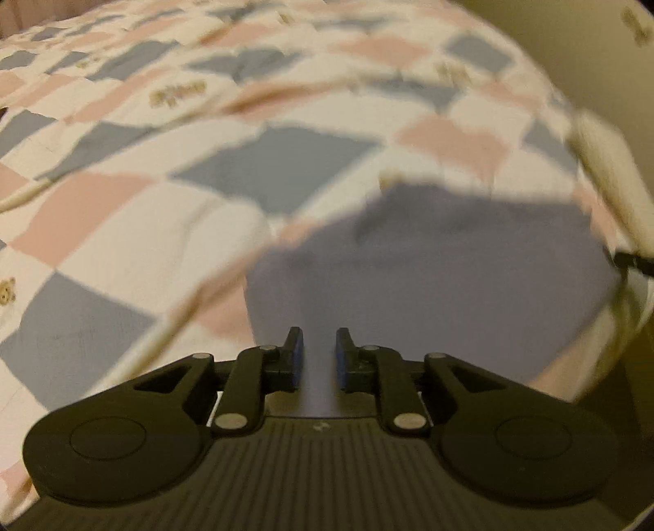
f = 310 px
Query: please estimate depth for the grey-lavender garment located at 442,269
A: 0.36m
B: 0.23m
Result: B
Query: So how far away from us is the quilt located at 266,163 in this picture?
A: 0.48m
B: 0.29m
Result: B
Query: How far apart, point to point, are the grey-lavender garment located at 442,269 and the quilt located at 266,163?
A: 0.28m
B: 0.42m
C: 0.13m
D: 0.19m
Result: D
Query: What's the depth to point 412,233?
A: 0.23m
B: 0.13m
C: 0.07m
Result: A
Query: Taking 0.12m as the threshold, is point 108,179 beyond it from the camera?
A: Yes
B: No
Result: A
Query: Could you estimate how far point 393,99 is from the camera?
A: 0.36m
B: 1.62m
C: 0.98m
D: 0.60m
Result: A
